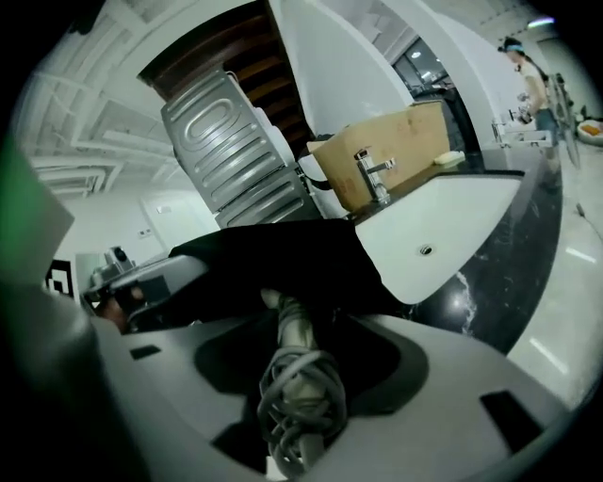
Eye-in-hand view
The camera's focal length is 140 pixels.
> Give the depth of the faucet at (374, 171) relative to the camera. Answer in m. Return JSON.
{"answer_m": 0.378}
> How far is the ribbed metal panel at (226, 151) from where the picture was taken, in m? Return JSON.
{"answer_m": 0.597}
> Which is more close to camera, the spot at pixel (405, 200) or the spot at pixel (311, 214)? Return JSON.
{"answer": "spot at pixel (405, 200)"}
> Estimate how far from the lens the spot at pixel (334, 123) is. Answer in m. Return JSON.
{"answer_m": 1.366}
